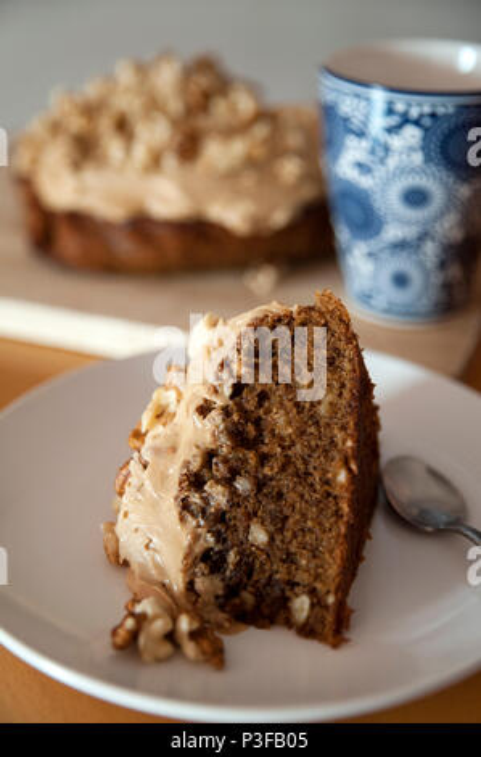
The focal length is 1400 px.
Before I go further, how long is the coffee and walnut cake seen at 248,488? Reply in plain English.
Around 10.5 centimeters long.
